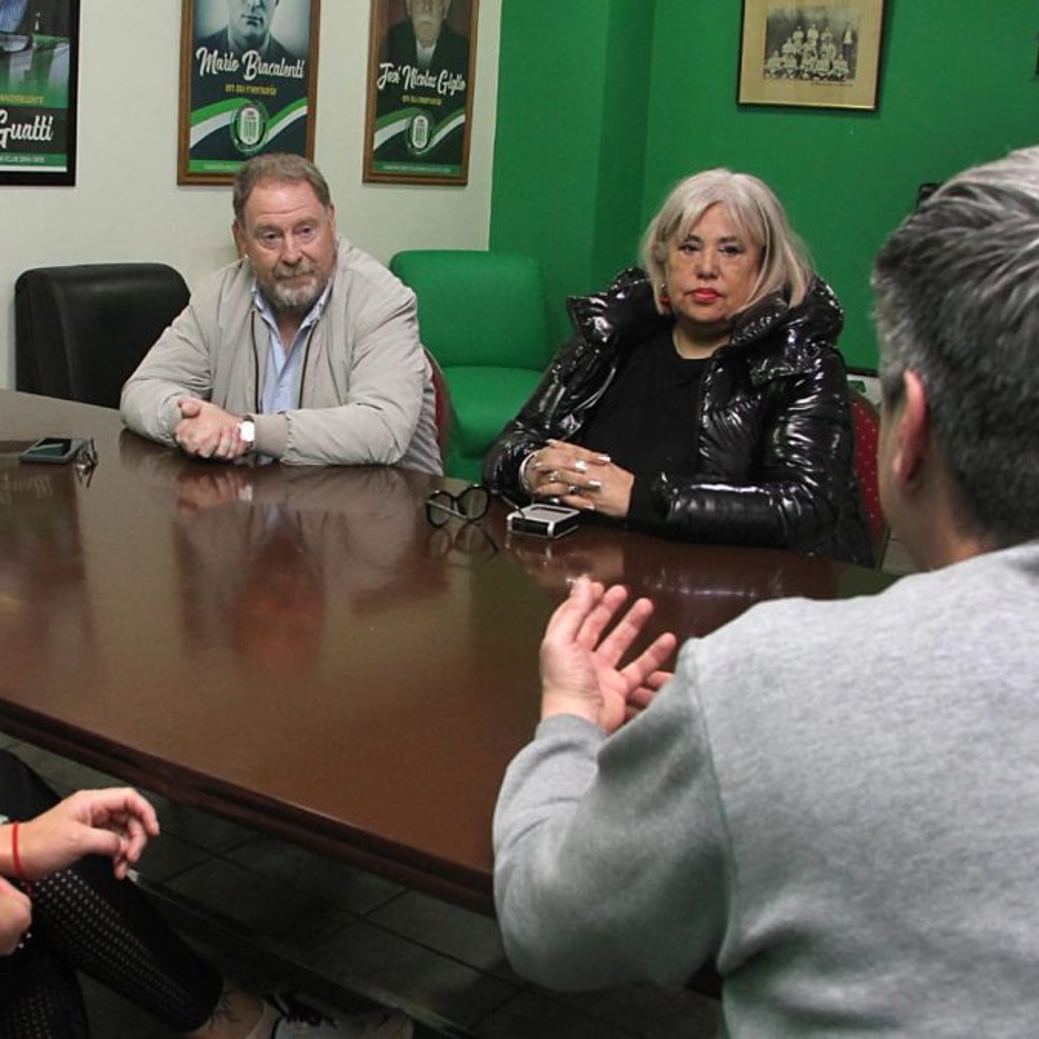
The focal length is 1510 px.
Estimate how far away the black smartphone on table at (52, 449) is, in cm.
268.2
